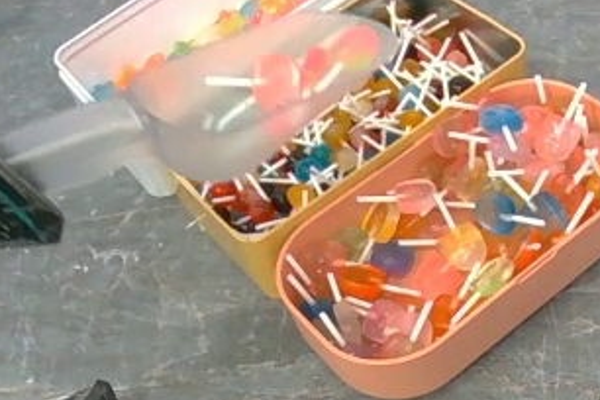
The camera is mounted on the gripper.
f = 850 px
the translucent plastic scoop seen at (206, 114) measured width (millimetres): 49
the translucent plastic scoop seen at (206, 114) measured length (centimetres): 15.9
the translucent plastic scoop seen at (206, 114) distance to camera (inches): 12.8
